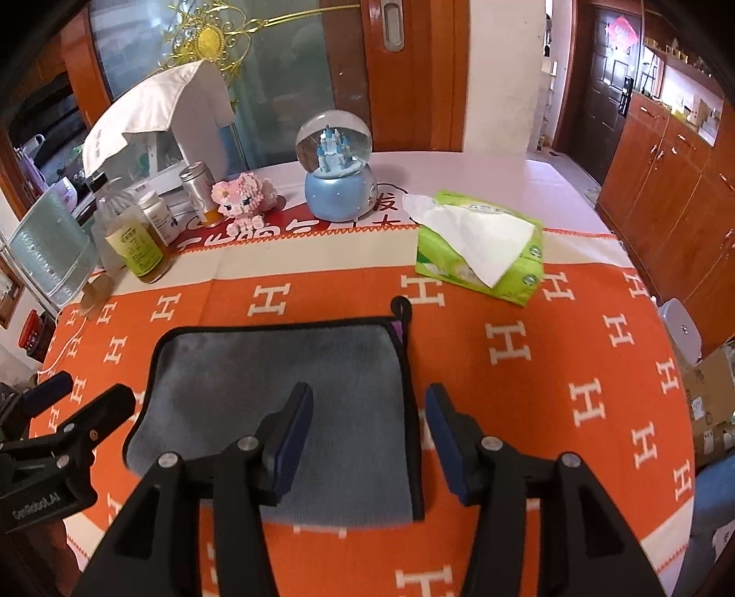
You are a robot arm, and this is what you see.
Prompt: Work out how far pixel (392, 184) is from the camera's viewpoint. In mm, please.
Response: 431 millimetres

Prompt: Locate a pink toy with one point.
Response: (243, 197)

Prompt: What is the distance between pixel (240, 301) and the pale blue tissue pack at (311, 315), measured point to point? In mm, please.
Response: can't see any pale blue tissue pack

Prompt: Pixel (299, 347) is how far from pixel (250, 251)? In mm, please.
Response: 184 millimetres

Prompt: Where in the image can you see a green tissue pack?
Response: (477, 248)

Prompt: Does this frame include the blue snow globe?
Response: yes

